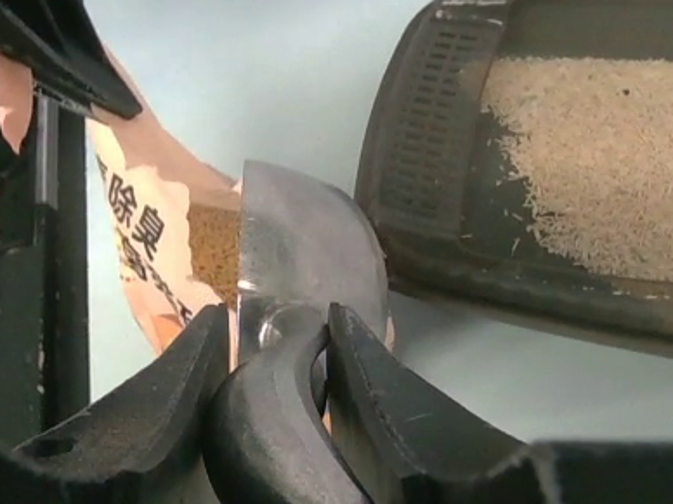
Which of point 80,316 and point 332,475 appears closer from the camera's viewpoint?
point 332,475

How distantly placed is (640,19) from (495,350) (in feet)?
0.864

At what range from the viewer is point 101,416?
0.085 metres

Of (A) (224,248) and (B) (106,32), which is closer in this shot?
(A) (224,248)

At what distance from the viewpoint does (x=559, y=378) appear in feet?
1.539

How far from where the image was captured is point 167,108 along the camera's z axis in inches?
24.55

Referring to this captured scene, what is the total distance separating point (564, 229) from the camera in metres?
0.505

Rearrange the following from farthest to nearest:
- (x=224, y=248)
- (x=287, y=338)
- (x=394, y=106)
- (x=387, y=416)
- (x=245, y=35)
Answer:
(x=245, y=35) > (x=394, y=106) > (x=224, y=248) > (x=287, y=338) > (x=387, y=416)

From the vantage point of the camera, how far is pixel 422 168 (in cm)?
46.7

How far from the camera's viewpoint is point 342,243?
179mm

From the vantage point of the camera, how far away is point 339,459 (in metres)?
0.095

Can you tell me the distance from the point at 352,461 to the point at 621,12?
1.635 feet

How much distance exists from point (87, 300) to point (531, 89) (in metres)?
0.406

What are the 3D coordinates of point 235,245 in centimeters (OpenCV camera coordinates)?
(-4.5, -0.3, 29.9)

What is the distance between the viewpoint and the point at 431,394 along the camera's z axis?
0.314ft

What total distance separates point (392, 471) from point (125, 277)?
31.5 cm

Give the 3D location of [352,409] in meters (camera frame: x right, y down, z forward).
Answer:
(0.002, 0.022, 0.096)

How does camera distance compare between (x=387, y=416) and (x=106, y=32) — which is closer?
(x=387, y=416)

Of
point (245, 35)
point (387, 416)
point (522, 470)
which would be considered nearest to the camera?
point (522, 470)

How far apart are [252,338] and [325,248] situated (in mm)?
39

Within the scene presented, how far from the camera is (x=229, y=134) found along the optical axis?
1.963 feet

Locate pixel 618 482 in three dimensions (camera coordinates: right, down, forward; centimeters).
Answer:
(1.4, 1.1, 3.4)

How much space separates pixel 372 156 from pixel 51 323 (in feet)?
1.002
